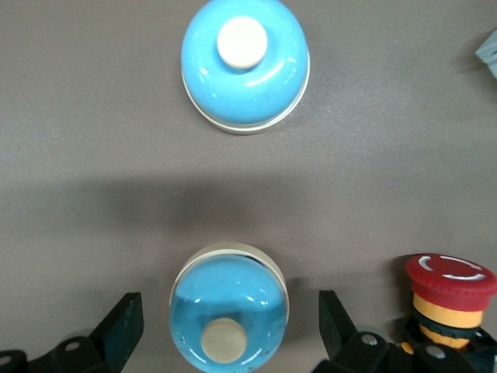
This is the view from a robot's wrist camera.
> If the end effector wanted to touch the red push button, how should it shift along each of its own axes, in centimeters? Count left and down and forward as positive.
[-10.3, -2.0, -2.8]
